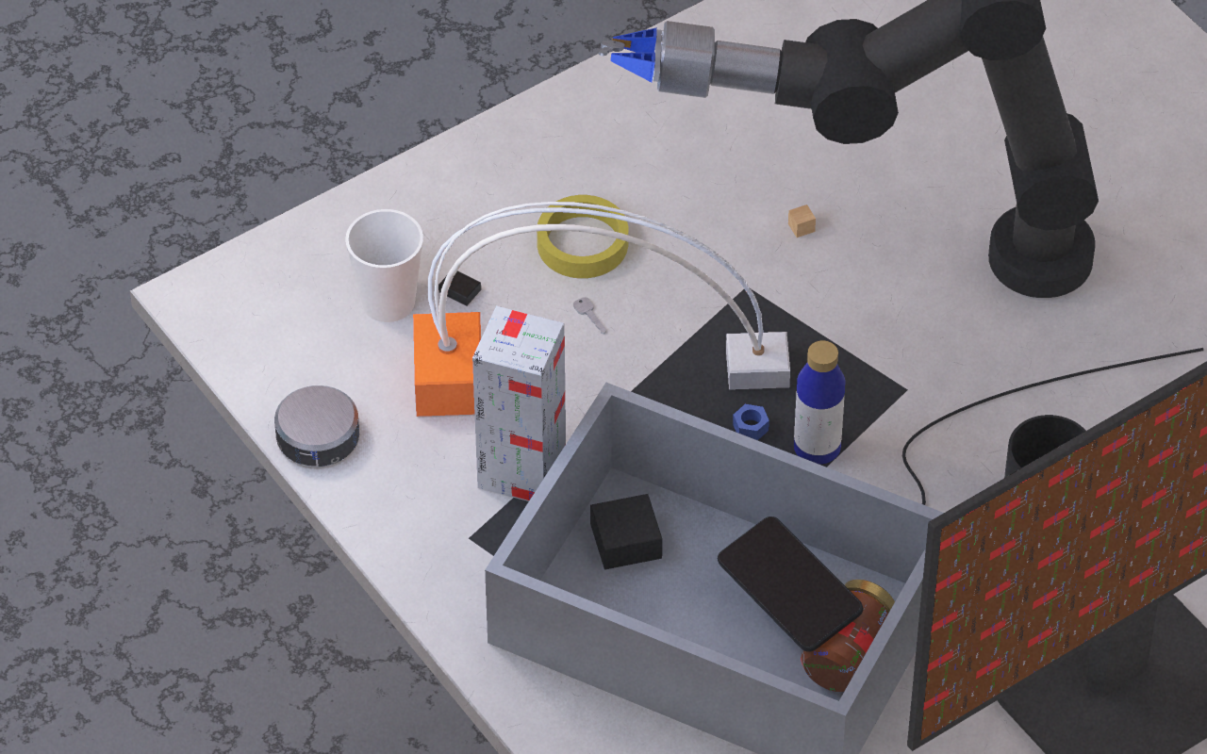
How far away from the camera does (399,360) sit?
440.9 cm

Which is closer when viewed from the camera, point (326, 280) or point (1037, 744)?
point (1037, 744)

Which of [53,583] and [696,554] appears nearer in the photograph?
[696,554]

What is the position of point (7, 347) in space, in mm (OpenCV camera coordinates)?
(-756, -38, 5401)

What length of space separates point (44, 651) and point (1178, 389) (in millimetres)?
1805

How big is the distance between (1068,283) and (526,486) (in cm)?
62.4

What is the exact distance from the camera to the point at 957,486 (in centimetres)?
430.3

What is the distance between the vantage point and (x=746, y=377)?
436.7cm

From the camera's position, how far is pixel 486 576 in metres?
4.095

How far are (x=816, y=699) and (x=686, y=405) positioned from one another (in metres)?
0.480

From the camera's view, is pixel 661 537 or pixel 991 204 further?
pixel 991 204

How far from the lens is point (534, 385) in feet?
13.592

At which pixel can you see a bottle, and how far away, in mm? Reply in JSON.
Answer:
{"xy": [819, 405], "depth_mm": 4248}

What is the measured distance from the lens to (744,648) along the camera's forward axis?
4173mm

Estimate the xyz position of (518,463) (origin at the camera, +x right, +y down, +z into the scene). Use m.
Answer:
(-0.085, 0.086, 4.248)

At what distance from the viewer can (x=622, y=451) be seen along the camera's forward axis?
4.286m

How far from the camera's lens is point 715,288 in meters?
4.280

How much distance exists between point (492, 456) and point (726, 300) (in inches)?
11.24
